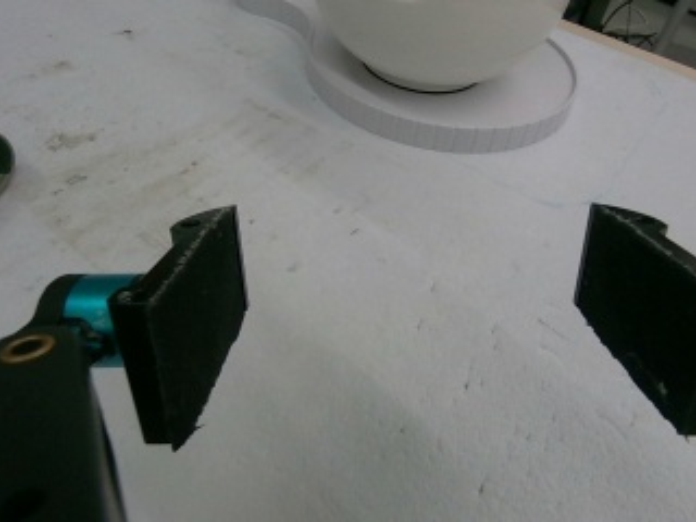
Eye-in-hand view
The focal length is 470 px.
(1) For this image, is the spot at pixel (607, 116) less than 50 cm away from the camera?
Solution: Yes
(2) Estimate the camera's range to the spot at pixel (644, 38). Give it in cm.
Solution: 180.8 cm
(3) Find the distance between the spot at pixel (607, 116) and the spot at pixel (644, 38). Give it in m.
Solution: 2.007 m
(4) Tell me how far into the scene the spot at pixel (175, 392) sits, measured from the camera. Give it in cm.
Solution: 7.8 cm
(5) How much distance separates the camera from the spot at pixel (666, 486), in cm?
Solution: 14.1 cm
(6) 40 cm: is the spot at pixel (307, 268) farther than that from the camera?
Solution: No
